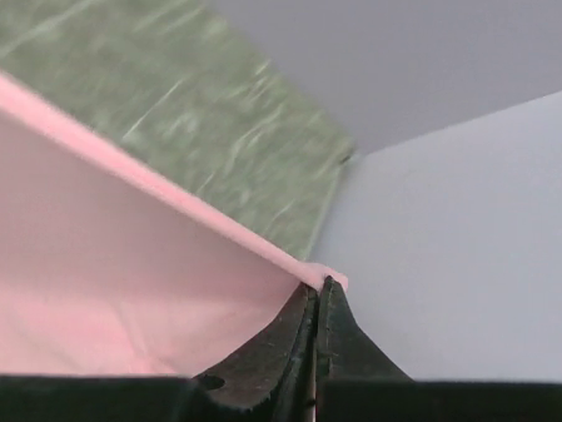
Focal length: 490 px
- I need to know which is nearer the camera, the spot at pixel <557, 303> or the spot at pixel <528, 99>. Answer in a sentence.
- In this photo, of the spot at pixel <557, 303> and the spot at pixel <528, 99>, the one closer to the camera is the spot at pixel <557, 303>.
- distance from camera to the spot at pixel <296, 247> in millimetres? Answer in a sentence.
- The camera sees the spot at pixel <296, 247> at a depth of 629 mm.
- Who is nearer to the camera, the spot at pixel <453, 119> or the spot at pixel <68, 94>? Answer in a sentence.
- In the depth comparison of the spot at pixel <453, 119> and the spot at pixel <68, 94>, the closer one is the spot at pixel <68, 94>.
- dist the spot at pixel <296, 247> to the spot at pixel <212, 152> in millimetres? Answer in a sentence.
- The actual distance between the spot at pixel <296, 247> and the spot at pixel <212, 152> is close to 158 mm.
